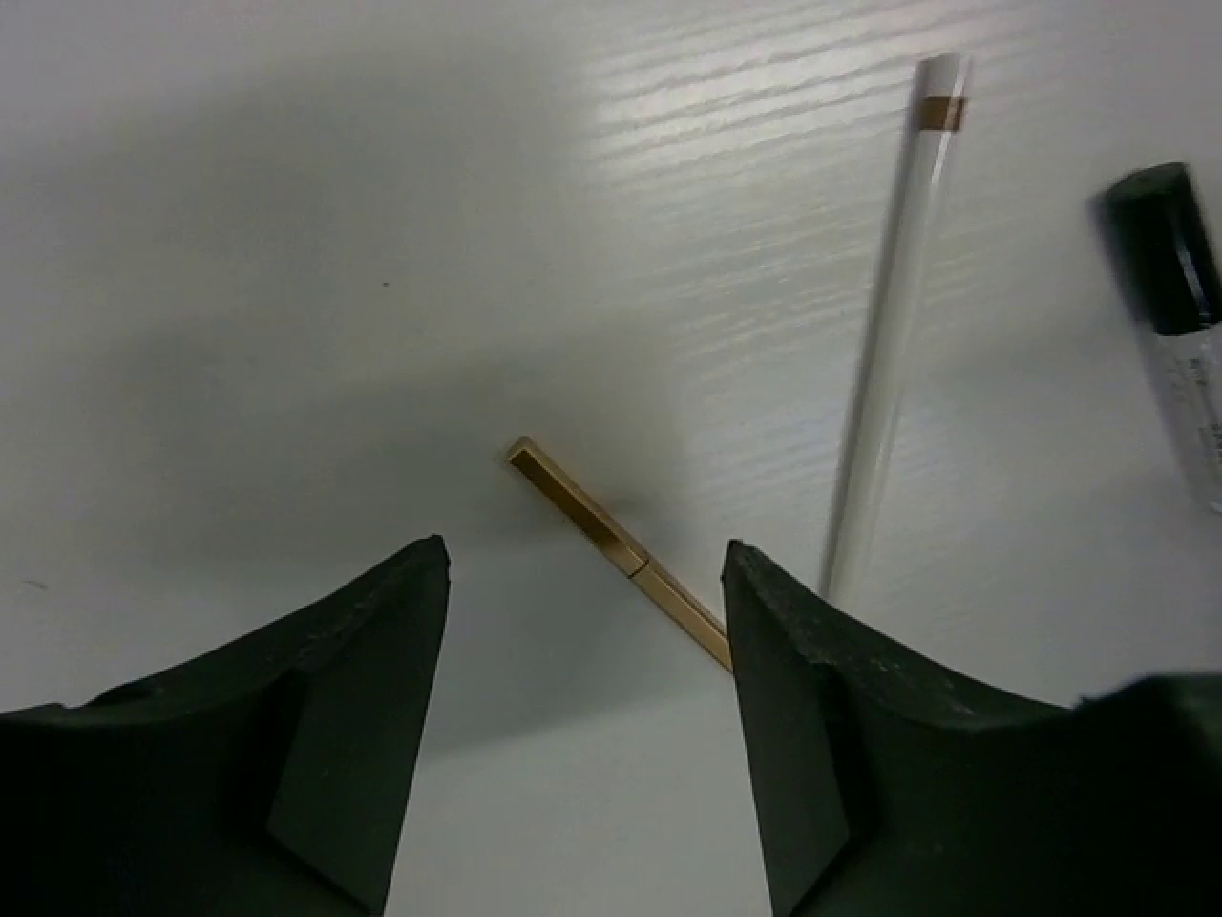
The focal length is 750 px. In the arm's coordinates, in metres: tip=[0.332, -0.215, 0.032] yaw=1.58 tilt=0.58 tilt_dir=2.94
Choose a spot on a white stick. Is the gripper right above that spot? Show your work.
White stick: at (888, 325)
Where the gripper would land: (576, 517)
Gap right in the image: about 0.068 m
Gap up in the image: about 0.041 m
Image right, in the arm's axes = (cos(yaw), sin(yaw)) = (cos(1.58), sin(1.58)) = (-0.009, 1.000)
Image up, in the arm's axes = (-sin(yaw), cos(yaw)) = (-1.000, -0.009)
Move = gap right * image right + gap up * image up = 0.068 * (-0.009, 1.000) + 0.041 * (-1.000, -0.009) = (-0.042, 0.068) m
Target = tip + move = (0.332, -0.215) + (-0.042, 0.068) = (0.290, -0.147) m
Length of the move = sqrt((-0.042)^2 + 0.068^2) = 0.080 m
Lined up (within 0.02 m)? 0.080 >= 0.02, so no
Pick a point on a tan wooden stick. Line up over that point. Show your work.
Tan wooden stick: at (615, 547)
Where the gripper would land: (576, 517)
Gap right in the image: about 0.009 m
Gap up in the image: about -0.008 m
Image right, in the arm's axes = (cos(yaw), sin(yaw)) = (cos(1.58), sin(1.58)) = (-0.009, 1.000)
Image up, in the arm's axes = (-sin(yaw), cos(yaw)) = (-1.000, -0.009)
Move = gap right * image right + gap up * image up = 0.009 * (-0.009, 1.000) + (-0.008) * (-1.000, -0.009) = (0.008, 0.009) m
Target = tip + move = (0.332, -0.215) + (0.008, 0.009) = (0.340, -0.206) m
Length of the move = sqrt(0.008^2 + 0.009^2) = 0.012 m
Lined up before the move (within 0.02 m)? 0.012 < 0.02, so yes
